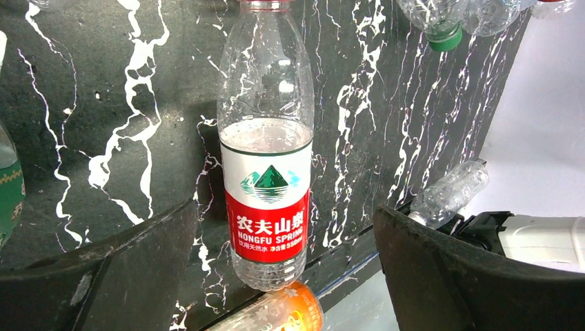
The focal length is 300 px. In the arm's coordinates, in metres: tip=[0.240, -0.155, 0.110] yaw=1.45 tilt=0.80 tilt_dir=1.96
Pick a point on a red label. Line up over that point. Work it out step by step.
Red label: at (269, 232)
Going straight down, the gripper lands at: (221, 163)
Gap right in the picture ~ 0.015 m
Gap up in the picture ~ -0.049 m
Picture right, in the arm's axes = (cos(yaw), sin(yaw)) = (cos(1.45), sin(1.45)) = (0.121, 0.993)
Picture up, in the arm's axes = (-sin(yaw), cos(yaw)) = (-0.993, 0.121)
Move = gap right * picture right + gap up * picture up = 0.015 * (0.121, 0.993) + (-0.049) * (-0.993, 0.121) = (0.050, 0.009) m
New position = tip + move = (0.240, -0.155) + (0.050, 0.009) = (0.290, -0.146) m
Length of the move = sqrt(0.050**2 + 0.009**2) = 0.051 m
Lined up already (within 0.02 m)? 0.051 >= 0.02, so no
